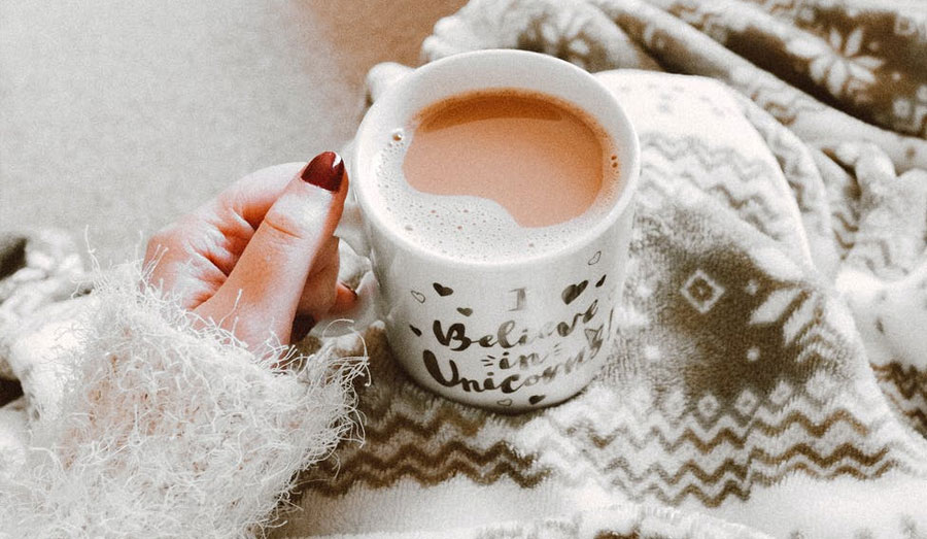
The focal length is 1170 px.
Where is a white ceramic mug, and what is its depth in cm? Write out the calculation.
Pixel: (496, 300)
Endpoints: (475, 53), (512, 408)
Size in pixels = sqrt((512 - 475)^2 + (408 - 53)^2) = 357 px
Physical size ≈ 10.5 cm
Distance = focal length * physical size / size in pixels = 1170 * 10.5 / 357 = 34.4 cm
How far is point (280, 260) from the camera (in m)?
0.34
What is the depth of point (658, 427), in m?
0.41
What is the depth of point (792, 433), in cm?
38.7
